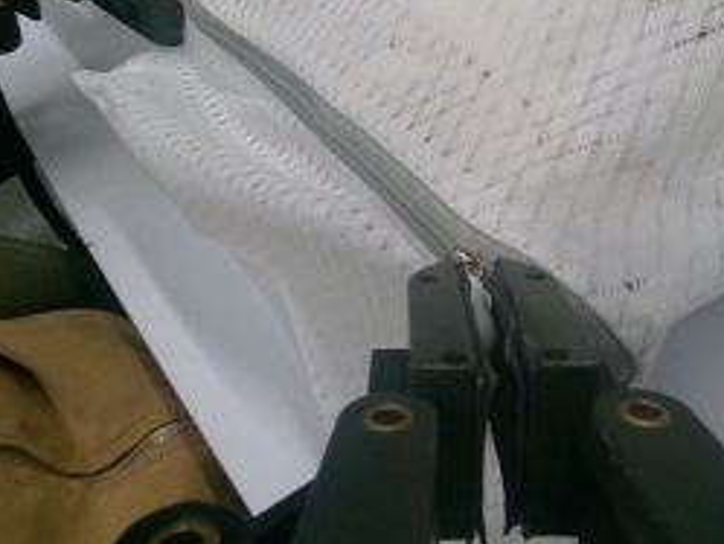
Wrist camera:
sensor-to-surface at (673, 461) distance	5.8 cm
the surface at (236, 266) camera range	26.9 cm
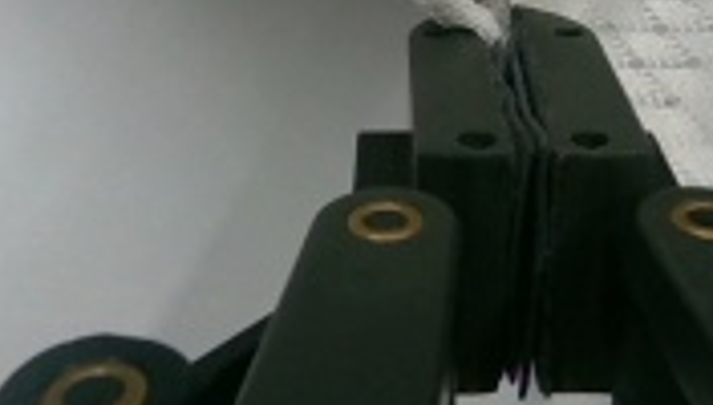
sensor-to-surface at (552, 107) distance	9.2 cm
the surface at (78, 107) camera range	16.7 cm
